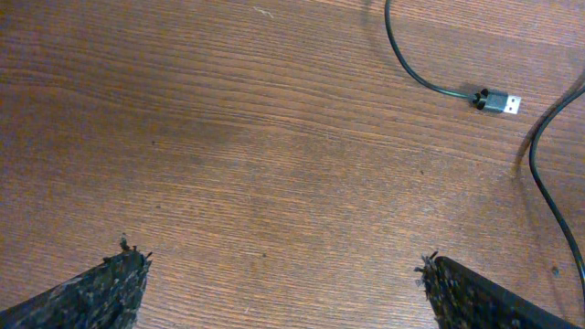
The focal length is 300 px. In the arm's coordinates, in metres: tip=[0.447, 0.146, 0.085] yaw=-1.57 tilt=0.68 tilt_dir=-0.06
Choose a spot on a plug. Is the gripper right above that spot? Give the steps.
Plug: at (492, 100)
Spot straight below the gripper: (284, 251)
Gap right in the image ≈ 0.146 m
Gap up in the image ≈ 0.104 m
Image right, in the arm's axes = (cos(yaw), sin(yaw)) = (cos(-1.57), sin(-1.57)) = (0.001, -1.000)
Image up, in the arm's axes = (-sin(yaw), cos(yaw)) = (1.000, 0.001)
Move = gap right · image right + gap up · image up = 0.146 · (0.001, -1.000) + 0.104 · (1.000, 0.001) = (0.104, -0.146) m
Goal = tip + move = (0.447, 0.146) + (0.104, -0.146) = (0.551, 0.000) m
Length of the move = √(0.104² + (-0.146)²) = 0.179 m
Lined up (within 0.02 m)? 0.179 ≥ 0.02, so no
